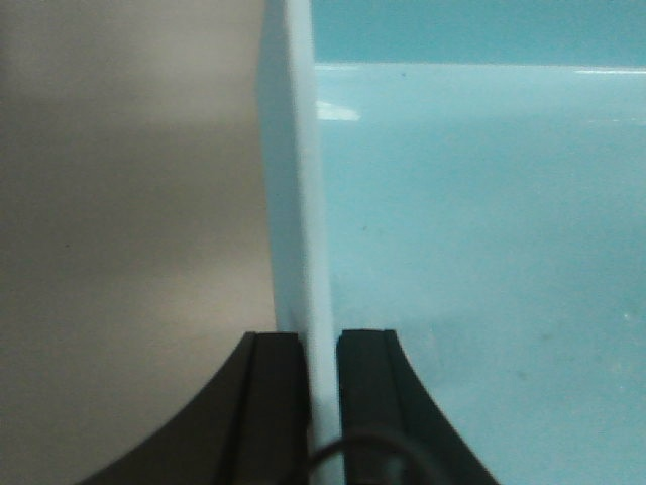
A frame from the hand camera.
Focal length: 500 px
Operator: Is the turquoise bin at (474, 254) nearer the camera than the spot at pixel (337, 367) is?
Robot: No
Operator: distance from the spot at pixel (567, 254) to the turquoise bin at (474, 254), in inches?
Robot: 1.6in
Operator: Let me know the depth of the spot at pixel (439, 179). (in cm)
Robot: 20.1cm
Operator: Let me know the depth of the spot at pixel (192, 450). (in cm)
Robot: 7.0cm
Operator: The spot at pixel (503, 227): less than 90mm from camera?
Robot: No
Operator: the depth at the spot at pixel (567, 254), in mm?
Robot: 204mm
